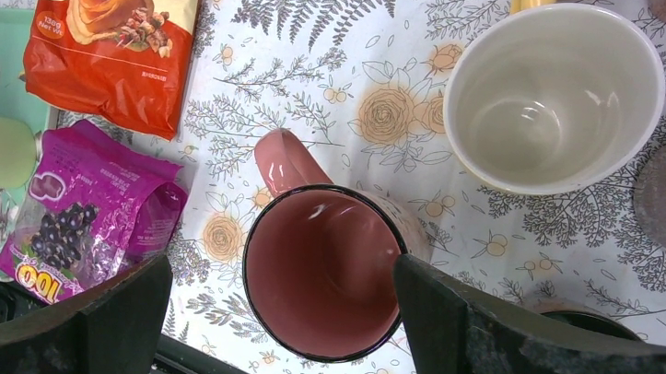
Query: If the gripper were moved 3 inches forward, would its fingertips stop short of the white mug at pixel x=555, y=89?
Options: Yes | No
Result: Yes
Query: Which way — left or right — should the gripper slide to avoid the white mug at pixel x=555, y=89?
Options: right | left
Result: left
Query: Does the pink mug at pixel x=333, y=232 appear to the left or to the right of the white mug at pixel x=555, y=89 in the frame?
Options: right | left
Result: left
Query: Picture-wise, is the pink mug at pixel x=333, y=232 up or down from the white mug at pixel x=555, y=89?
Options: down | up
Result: down
